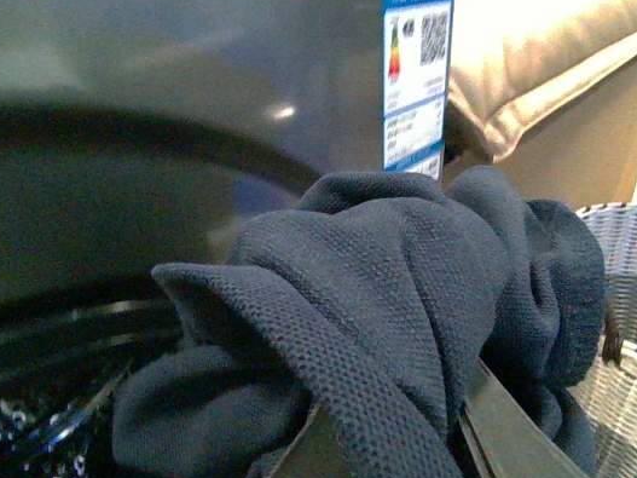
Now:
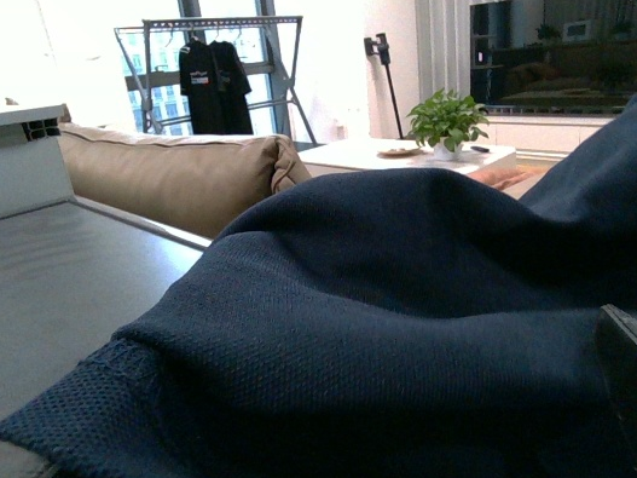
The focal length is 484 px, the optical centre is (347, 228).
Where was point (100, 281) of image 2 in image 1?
out of view
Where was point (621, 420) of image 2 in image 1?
on the gripper
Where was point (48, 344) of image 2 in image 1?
out of view
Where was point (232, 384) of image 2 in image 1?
moved
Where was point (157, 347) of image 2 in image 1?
on the gripper
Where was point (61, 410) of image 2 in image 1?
on the gripper
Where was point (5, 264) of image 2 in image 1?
out of view
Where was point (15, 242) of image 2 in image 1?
out of view
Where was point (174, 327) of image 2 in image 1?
on the gripper
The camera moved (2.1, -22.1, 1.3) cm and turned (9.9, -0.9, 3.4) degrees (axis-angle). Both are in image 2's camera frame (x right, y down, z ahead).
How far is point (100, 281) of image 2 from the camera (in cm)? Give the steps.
Same point in image 1: out of view, so can't triangulate
Estimated depth: about 36.3 cm
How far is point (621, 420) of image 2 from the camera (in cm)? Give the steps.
Same point in image 1: it moves with the camera, so can't triangulate
Estimated depth: about 8.8 cm
